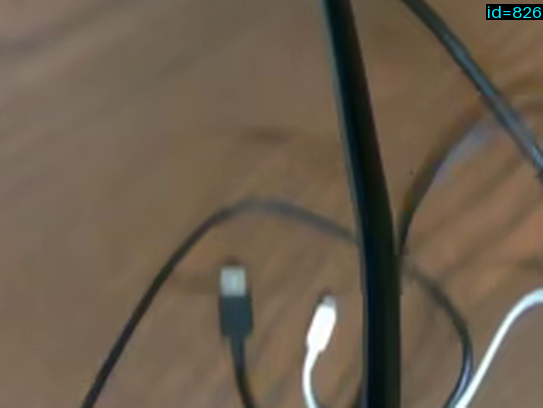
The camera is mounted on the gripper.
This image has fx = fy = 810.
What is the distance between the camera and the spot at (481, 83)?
41.3 cm
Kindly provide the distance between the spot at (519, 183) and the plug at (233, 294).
15.2 cm
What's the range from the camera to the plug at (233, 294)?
40.8 cm
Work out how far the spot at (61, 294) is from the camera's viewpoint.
42.6 cm
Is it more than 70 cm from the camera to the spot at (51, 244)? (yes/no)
No
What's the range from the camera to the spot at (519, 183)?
39.5 cm
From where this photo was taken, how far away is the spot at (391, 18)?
43.3 cm
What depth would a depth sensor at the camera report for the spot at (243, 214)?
41.9 cm
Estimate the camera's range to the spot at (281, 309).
40.2 cm
